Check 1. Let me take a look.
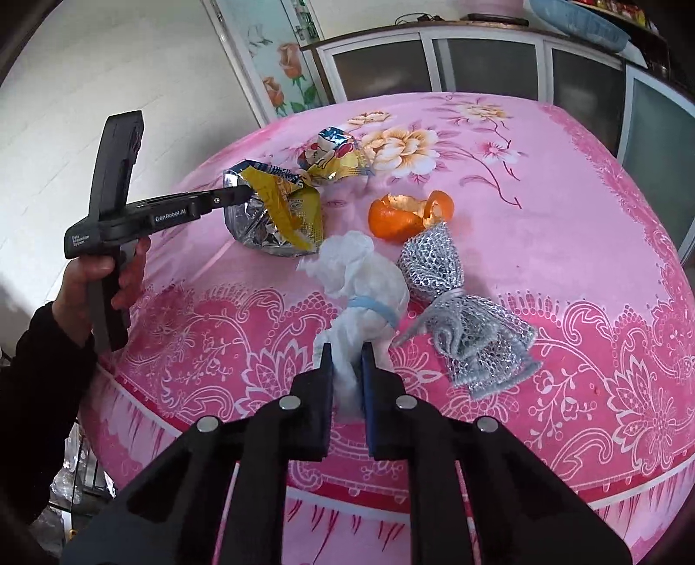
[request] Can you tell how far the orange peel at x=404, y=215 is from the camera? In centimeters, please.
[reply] 18 cm
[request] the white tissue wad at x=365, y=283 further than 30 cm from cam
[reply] nope
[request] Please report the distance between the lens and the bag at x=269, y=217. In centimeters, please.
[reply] 20 cm
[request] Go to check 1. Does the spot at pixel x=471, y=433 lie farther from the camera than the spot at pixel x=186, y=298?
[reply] nope
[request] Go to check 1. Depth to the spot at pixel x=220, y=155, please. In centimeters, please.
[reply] 50 cm
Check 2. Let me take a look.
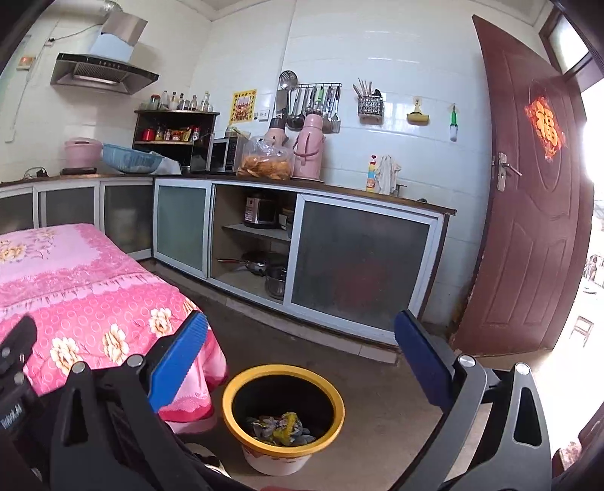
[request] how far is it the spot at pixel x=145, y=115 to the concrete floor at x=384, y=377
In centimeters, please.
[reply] 264 cm
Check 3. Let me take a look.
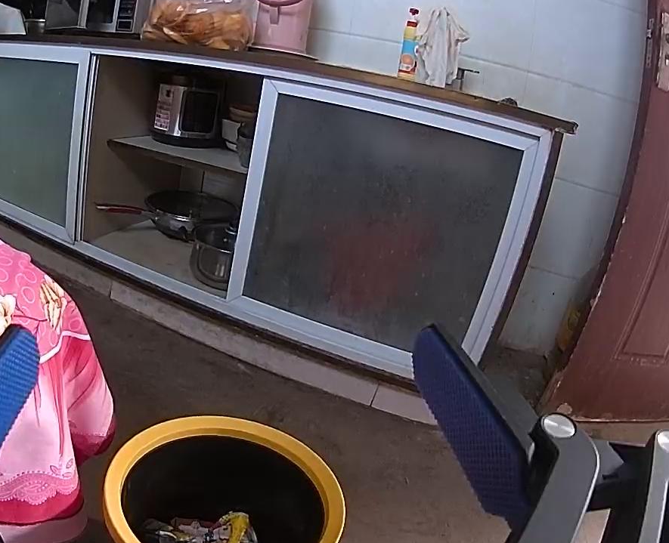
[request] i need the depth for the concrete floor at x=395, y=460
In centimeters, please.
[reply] 98 cm
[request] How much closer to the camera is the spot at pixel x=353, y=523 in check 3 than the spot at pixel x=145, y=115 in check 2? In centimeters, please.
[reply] 75 cm
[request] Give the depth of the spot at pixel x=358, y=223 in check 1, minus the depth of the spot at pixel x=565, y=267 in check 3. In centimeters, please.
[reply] -120 cm
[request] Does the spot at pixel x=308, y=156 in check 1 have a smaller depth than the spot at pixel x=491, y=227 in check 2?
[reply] yep
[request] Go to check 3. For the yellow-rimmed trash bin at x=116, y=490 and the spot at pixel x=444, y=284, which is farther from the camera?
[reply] the spot at pixel x=444, y=284
